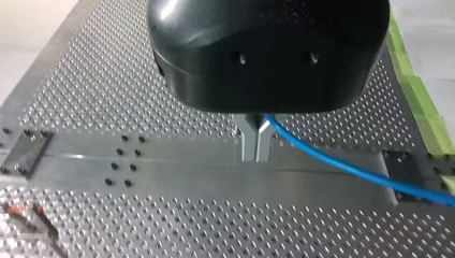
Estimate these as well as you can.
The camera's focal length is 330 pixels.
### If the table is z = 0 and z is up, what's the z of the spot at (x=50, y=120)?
0 mm

